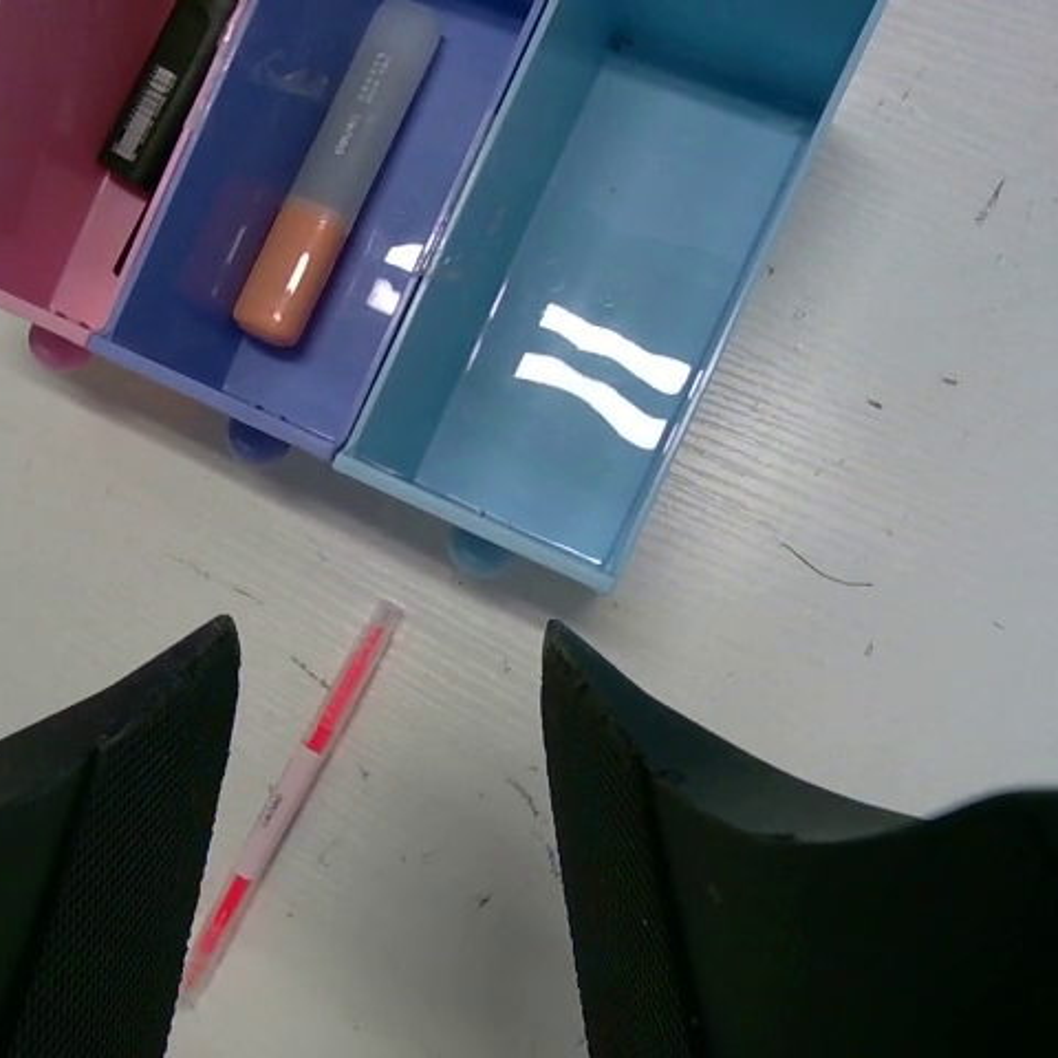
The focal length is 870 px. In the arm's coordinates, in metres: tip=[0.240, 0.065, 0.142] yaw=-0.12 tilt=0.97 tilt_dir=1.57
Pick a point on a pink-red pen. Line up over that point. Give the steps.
Pink-red pen: at (287, 794)
Spot straight below the gripper: (479, 623)
Error right in the picture: about -0.065 m
Error up in the picture: about -0.058 m
Picture right, in the arm's axes = (cos(yaw), sin(yaw)) = (cos(-0.12), sin(-0.12)) = (0.993, -0.120)
Picture up, in the arm's axes = (-sin(yaw), cos(yaw)) = (0.120, 0.993)
Move = error right * picture right + error up * picture up = -0.065 * (0.993, -0.120) + (-0.058) * (0.120, 0.993) = (-0.072, -0.050) m
New position = tip + move = (0.240, 0.065) + (-0.072, -0.050) = (0.168, 0.015) m
Length of the move = sqrt((-0.072)^2 + (-0.050)^2) = 0.088 m
Lined up before the move (within 0.02 m)? 0.088 >= 0.02, so no
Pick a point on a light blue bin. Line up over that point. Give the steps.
Light blue bin: at (591, 265)
Spot straight below the gripper: (479, 623)
Error right in the picture: about 0.037 m
Error up in the picture: about 0.113 m
Picture right, in the arm's axes = (cos(yaw), sin(yaw)) = (cos(-0.12), sin(-0.12)) = (0.993, -0.120)
Picture up, in the arm's axes = (-sin(yaw), cos(yaw)) = (0.120, 0.993)
Move = error right * picture right + error up * picture up = 0.037 * (0.993, -0.120) + 0.113 * (0.120, 0.993) = (0.050, 0.108) m
New position = tip + move = (0.240, 0.065) + (0.050, 0.108) = (0.290, 0.173) m
Length of the move = sqrt(0.050^2 + 0.108^2) = 0.119 m
Lined up before the move (within 0.02 m)? 0.119 >= 0.02, so no
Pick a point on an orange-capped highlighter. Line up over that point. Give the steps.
Orange-capped highlighter: at (375, 93)
Spot straight below the gripper: (479, 623)
Error right in the picture: about -0.030 m
Error up in the picture: about 0.168 m
Picture right, in the arm's axes = (cos(yaw), sin(yaw)) = (cos(-0.12), sin(-0.12)) = (0.993, -0.120)
Picture up, in the arm's axes = (-sin(yaw), cos(yaw)) = (0.120, 0.993)
Move = error right * picture right + error up * picture up = -0.030 * (0.993, -0.120) + 0.168 * (0.120, 0.993) = (-0.010, 0.170) m
New position = tip + move = (0.240, 0.065) + (-0.010, 0.170) = (0.230, 0.235) m
Length of the move = sqrt((-0.010)^2 + 0.170^2) = 0.170 m
Lined up before the move (within 0.02 m)? 0.170 >= 0.02, so no
